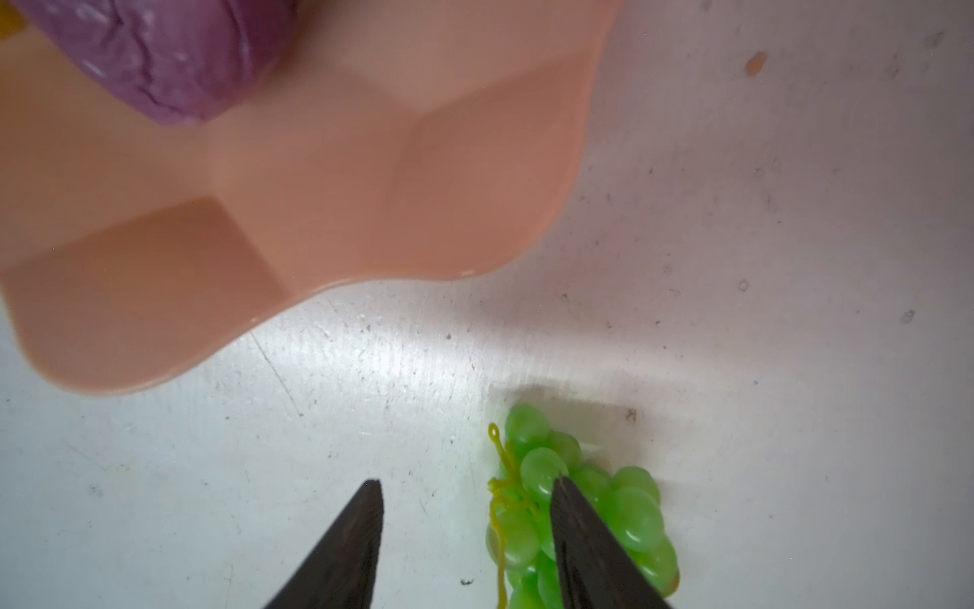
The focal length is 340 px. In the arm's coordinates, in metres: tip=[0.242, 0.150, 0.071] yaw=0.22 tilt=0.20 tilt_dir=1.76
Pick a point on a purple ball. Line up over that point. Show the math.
Purple ball: pixel (158, 52)
Going straight down, the gripper lands at: (464, 386)
Gap right in the image ≈ -0.062 m
Gap up in the image ≈ 0.102 m
Image right, in the arm's axes = (cos(yaw), sin(yaw)) = (cos(0.22), sin(0.22)) = (0.976, 0.218)
Image up, in the arm's axes = (-sin(yaw), cos(yaw)) = (-0.218, 0.976)
Move = gap right * image right + gap up * image up = -0.062 * (0.976, 0.218) + 0.102 * (-0.218, 0.976) = (-0.083, 0.086) m
New position = tip + move = (0.242, 0.150) + (-0.083, 0.086) = (0.159, 0.236) m
Length of the move = sqrt((-0.083)^2 + 0.086^2) = 0.120 m
Lined up before the move (within 0.02 m)? 0.120 >= 0.02, so no
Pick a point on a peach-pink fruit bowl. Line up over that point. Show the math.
Peach-pink fruit bowl: pixel (316, 211)
Going straight down, the gripper lands at: (464, 386)
Gap right in the image ≈ -0.040 m
Gap up in the image ≈ 0.072 m
Image right, in the arm's axes = (cos(yaw), sin(yaw)) = (cos(0.22), sin(0.22)) = (0.976, 0.218)
Image up, in the arm's axes = (-sin(yaw), cos(yaw)) = (-0.218, 0.976)
Move = gap right * image right + gap up * image up = -0.040 * (0.976, 0.218) + 0.072 * (-0.218, 0.976) = (-0.055, 0.062) m
New position = tip + move = (0.242, 0.150) + (-0.055, 0.062) = (0.187, 0.212) m
Length of the move = sqrt((-0.055)^2 + 0.062^2) = 0.083 m
Lined up before the move (within 0.02 m)? 0.083 >= 0.02, so no
